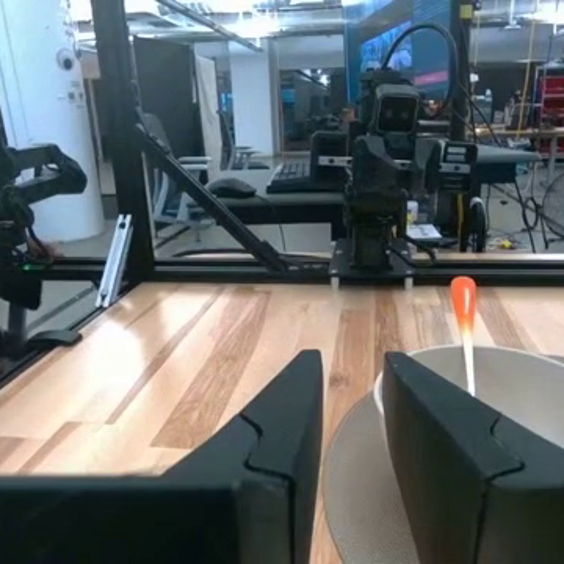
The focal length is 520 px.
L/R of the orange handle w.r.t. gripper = right
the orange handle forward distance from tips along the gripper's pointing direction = 300 mm
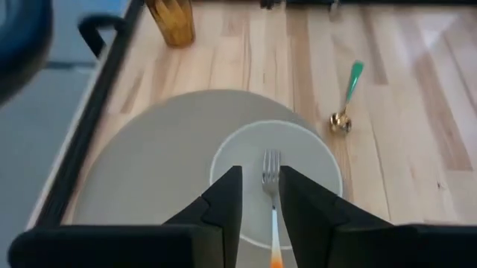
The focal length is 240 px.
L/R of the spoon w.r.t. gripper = right
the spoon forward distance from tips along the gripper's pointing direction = 278 mm
